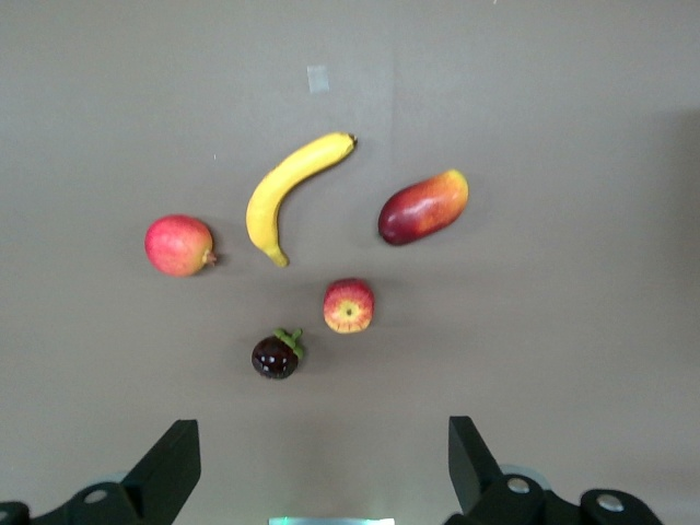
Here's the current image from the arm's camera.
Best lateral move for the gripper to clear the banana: right.
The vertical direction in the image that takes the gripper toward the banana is up.
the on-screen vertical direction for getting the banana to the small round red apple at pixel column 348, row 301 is down
